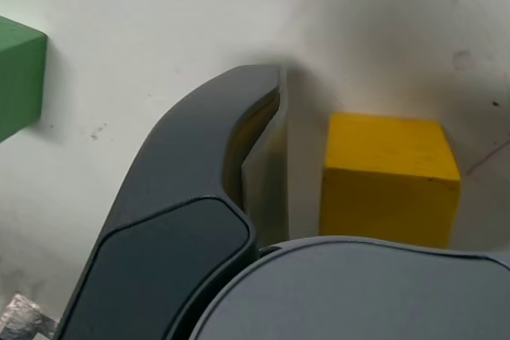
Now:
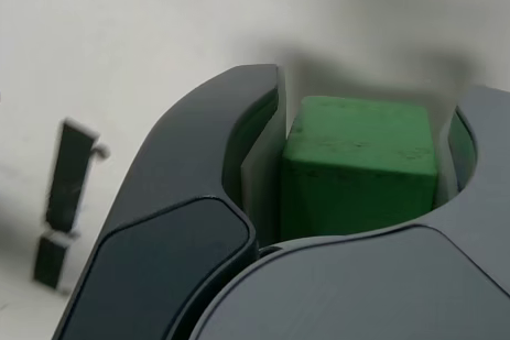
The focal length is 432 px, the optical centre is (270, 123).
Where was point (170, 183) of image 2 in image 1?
on the gripper
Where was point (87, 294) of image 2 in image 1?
on the gripper
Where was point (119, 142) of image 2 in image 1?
out of view
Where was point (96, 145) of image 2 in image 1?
out of view
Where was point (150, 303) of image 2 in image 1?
on the gripper
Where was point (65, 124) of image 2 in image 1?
out of view
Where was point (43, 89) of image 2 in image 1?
out of view
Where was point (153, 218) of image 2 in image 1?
on the gripper
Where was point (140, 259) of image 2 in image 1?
on the gripper
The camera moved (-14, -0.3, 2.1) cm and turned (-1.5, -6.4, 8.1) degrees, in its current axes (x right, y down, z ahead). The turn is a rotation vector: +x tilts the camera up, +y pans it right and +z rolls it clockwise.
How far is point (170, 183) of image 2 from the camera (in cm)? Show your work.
In image 1: it moves with the camera, so can't triangulate
Depth by eye ≈ 8.0 cm
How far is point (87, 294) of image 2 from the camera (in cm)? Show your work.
In image 1: it moves with the camera, so can't triangulate
Depth by eye ≈ 6.3 cm
